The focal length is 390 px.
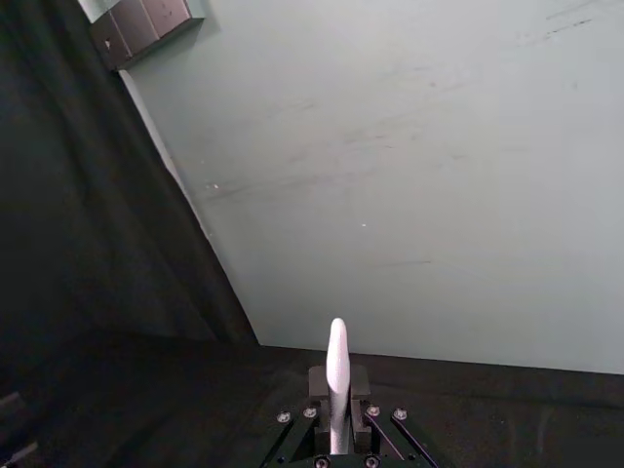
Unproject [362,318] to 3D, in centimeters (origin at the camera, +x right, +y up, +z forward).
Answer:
(11.3, -18.6, 85.4)

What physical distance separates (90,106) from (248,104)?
0.349 meters

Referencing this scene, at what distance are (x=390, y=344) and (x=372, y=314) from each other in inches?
3.36

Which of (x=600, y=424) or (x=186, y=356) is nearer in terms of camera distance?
(x=600, y=424)

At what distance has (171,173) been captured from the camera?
88.5 cm

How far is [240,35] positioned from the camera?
0.669 m

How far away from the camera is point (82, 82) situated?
782 millimetres

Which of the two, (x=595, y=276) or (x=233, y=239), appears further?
(x=233, y=239)

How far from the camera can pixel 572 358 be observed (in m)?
0.671

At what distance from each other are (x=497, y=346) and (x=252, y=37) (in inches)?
28.51

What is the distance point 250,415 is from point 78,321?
597mm

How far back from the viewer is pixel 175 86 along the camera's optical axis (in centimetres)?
78.5

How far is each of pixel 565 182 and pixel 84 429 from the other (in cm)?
75.8

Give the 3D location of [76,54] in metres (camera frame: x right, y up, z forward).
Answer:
(-0.474, 0.366, 0.768)

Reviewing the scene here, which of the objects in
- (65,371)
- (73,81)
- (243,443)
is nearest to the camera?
(243,443)

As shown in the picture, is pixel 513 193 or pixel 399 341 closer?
pixel 513 193

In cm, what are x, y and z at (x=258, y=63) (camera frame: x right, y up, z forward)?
(-9.3, 30.3, 67.7)

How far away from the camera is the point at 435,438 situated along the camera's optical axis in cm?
33.0

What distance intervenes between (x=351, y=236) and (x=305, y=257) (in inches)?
5.22

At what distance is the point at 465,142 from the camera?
584mm

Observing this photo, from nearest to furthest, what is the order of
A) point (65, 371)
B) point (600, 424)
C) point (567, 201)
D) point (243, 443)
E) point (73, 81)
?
point (600, 424) → point (243, 443) → point (567, 201) → point (65, 371) → point (73, 81)

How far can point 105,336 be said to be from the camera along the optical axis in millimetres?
781

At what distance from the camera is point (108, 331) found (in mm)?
813
